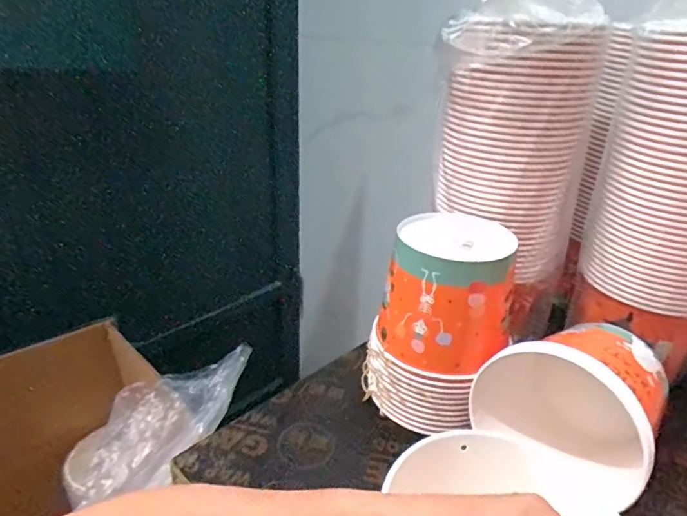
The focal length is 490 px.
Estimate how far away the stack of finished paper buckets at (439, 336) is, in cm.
57.8
